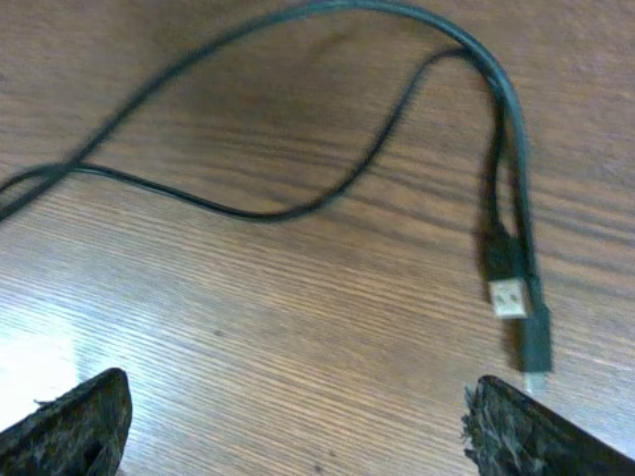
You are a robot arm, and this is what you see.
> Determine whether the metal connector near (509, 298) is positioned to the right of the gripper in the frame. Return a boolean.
true
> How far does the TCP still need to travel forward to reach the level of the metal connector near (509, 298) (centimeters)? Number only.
6.6
